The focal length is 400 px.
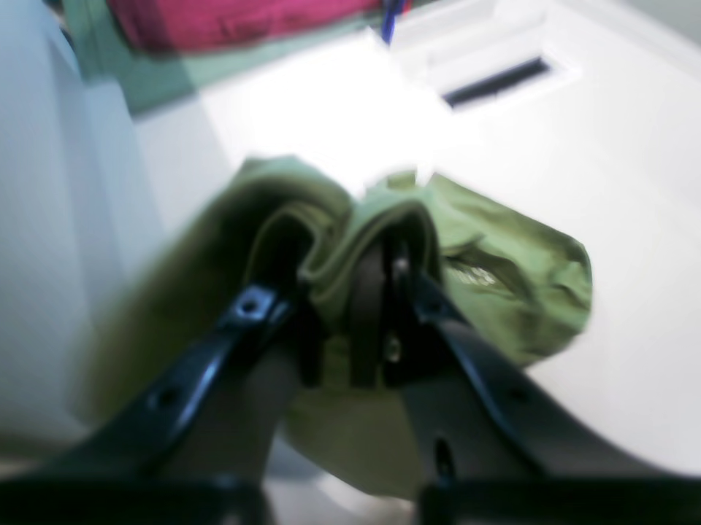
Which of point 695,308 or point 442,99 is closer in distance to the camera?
point 695,308

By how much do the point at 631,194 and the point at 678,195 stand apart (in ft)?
0.194

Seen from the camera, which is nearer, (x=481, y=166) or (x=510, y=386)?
(x=510, y=386)

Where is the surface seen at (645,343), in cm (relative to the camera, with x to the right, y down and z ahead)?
(32.2, 8.9, 43.0)

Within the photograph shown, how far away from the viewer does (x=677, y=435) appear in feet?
1.267

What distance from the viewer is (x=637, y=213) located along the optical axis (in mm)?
512

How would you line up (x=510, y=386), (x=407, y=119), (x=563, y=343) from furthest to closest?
(x=407, y=119) > (x=563, y=343) > (x=510, y=386)

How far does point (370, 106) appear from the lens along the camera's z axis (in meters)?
0.609

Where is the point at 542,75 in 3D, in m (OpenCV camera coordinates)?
(0.319, -0.312, 0.663)

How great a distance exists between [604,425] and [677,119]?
48.6 centimetres

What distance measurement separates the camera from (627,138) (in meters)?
0.580

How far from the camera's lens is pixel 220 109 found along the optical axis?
2.091ft

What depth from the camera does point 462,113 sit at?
2.076 ft

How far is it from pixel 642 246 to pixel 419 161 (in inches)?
11.69

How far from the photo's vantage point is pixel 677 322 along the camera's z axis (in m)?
0.439

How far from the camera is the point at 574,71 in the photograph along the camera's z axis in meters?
0.660

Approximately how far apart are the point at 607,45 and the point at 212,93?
68.1cm

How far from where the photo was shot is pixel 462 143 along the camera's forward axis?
60.1 cm

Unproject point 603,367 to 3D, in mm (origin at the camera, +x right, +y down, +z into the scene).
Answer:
(270, 113, 422)

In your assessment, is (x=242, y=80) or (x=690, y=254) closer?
(x=690, y=254)

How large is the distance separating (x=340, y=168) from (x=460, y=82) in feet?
0.889

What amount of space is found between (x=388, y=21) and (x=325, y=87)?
7.82 inches

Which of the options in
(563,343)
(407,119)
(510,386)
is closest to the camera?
(510,386)
